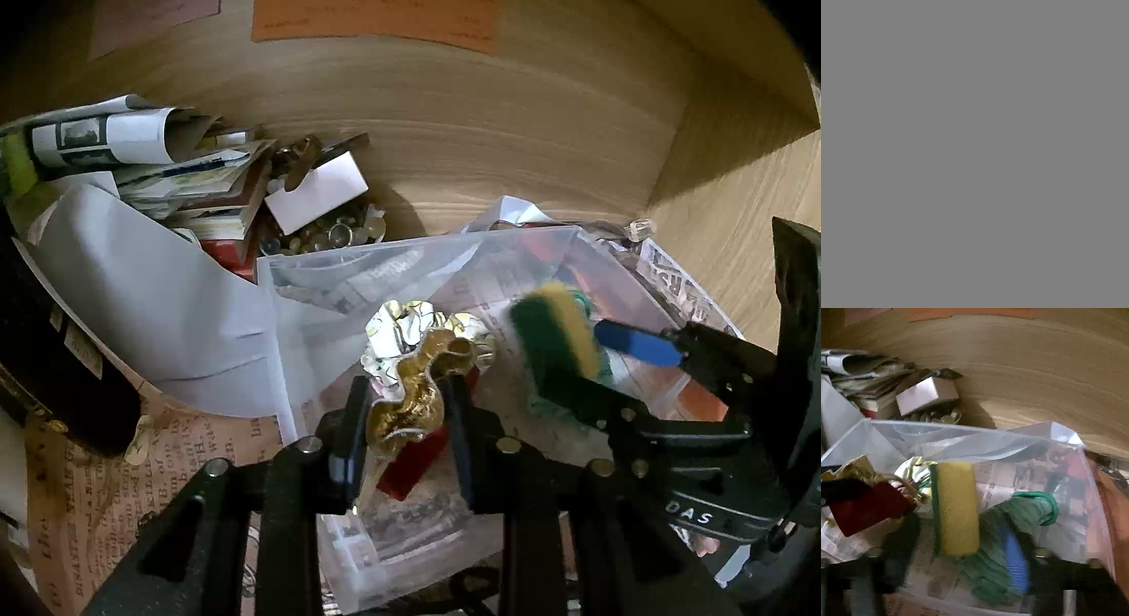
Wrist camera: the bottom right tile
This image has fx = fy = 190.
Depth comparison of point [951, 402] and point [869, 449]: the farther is point [951, 402].
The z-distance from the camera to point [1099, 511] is 113 mm.
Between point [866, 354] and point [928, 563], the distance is 305 mm.
